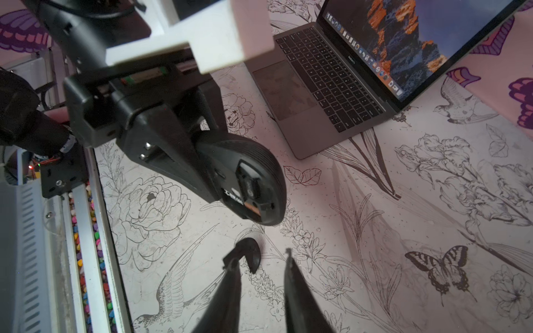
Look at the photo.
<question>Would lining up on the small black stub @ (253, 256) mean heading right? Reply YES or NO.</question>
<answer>NO.</answer>
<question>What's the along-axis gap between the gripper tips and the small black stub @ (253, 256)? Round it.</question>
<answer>I'd say 13 cm.</answer>
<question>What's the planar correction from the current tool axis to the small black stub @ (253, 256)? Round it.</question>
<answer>The gripper should go 1 cm left and 15 cm down.</answer>
